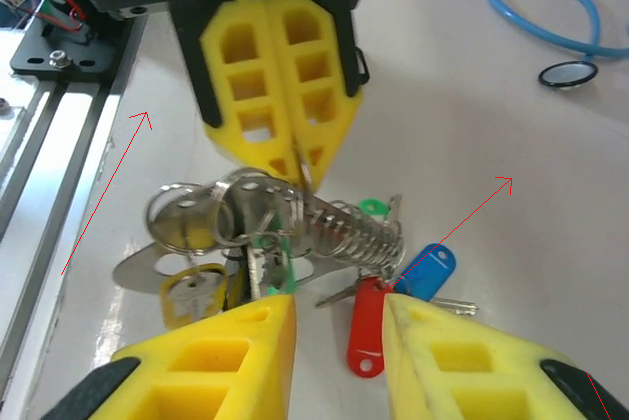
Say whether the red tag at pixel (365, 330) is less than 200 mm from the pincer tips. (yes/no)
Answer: Yes.
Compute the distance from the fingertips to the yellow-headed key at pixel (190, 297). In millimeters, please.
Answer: 65
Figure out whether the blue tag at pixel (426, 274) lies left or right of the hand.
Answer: right
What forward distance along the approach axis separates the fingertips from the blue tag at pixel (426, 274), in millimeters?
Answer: 113
